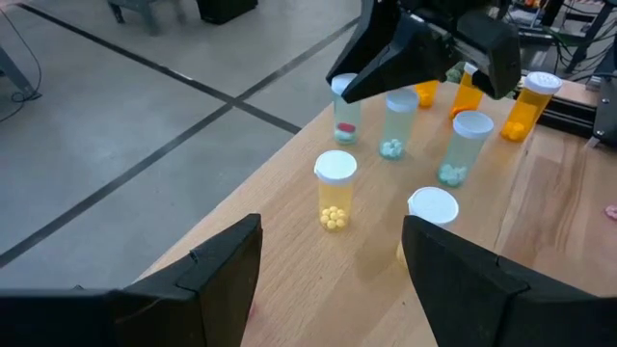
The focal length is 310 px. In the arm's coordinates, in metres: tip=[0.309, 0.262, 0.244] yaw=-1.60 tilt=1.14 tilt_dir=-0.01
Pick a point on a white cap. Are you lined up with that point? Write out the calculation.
White cap: pixel (335, 164)
Going straight down, the gripper lands at: (336, 338)
Error right in the image ~ 0.004 m
Error up in the image ~ 0.085 m
Image right, in the arm's axes = (cos(yaw), sin(yaw)) = (cos(-1.60), sin(-1.60)) = (-0.029, -1.000)
Image up, in the arm's axes = (-sin(yaw), cos(yaw)) = (1.000, -0.029)
Move = error right * image right + error up * image up = 0.004 * (-0.029, -1.000) + 0.085 * (1.000, -0.029) = (0.085, -0.006) m
Goal = tip + move = (0.309, 0.262) + (0.085, -0.006) = (0.394, 0.256) m
Length of the move = sqrt(0.085**2 + (-0.006)**2) = 0.085 m
Lined up (within 0.02 m)? 0.085 >= 0.02, so no
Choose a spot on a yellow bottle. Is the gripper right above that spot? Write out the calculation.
Yellow bottle: pixel (543, 83)
Going straight down, the gripper lands at: (336, 338)
Error right in the image ~ 0.184 m
Error up in the image ~ 0.176 m
Image right, in the arm's axes = (cos(yaw), sin(yaw)) = (cos(-1.60), sin(-1.60)) = (-0.029, -1.000)
Image up, in the arm's axes = (-sin(yaw), cos(yaw)) = (1.000, -0.029)
Move = error right * image right + error up * image up = 0.184 * (-0.029, -1.000) + 0.176 * (1.000, -0.029) = (0.171, -0.189) m
Goal = tip + move = (0.309, 0.262) + (0.171, -0.189) = (0.480, 0.073) m
Length of the move = sqrt(0.171**2 + (-0.189)**2) = 0.255 m
Lined up (within 0.02 m)? 0.255 >= 0.02, so no
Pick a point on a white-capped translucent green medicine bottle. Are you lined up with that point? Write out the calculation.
White-capped translucent green medicine bottle: pixel (401, 97)
Going straight down, the gripper lands at: (336, 338)
Error right in the image ~ 0.061 m
Error up in the image ~ 0.162 m
Image right, in the arm's axes = (cos(yaw), sin(yaw)) = (cos(-1.60), sin(-1.60)) = (-0.029, -1.000)
Image up, in the arm's axes = (-sin(yaw), cos(yaw)) = (1.000, -0.029)
Move = error right * image right + error up * image up = 0.061 * (-0.029, -1.000) + 0.162 * (1.000, -0.029) = (0.160, -0.066) m
Goal = tip + move = (0.309, 0.262) + (0.160, -0.066) = (0.469, 0.196) m
Length of the move = sqrt(0.160**2 + (-0.066)**2) = 0.173 m
Lined up (within 0.02 m)? 0.173 >= 0.02, so no
